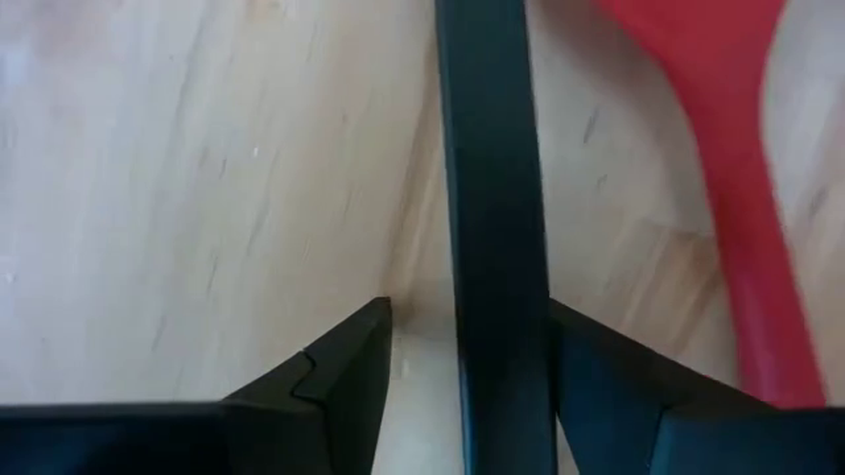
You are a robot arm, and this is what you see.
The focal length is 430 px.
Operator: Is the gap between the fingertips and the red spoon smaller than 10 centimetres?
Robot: Yes.
